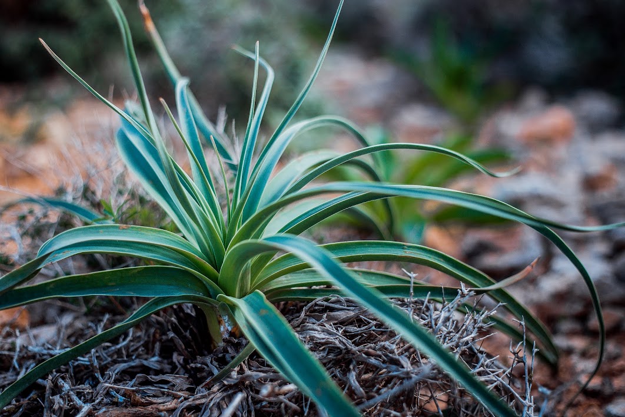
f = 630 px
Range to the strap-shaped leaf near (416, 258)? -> 45.3 centimetres.
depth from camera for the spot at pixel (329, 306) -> 47.3 centimetres.
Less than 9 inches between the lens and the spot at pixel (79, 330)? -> No.
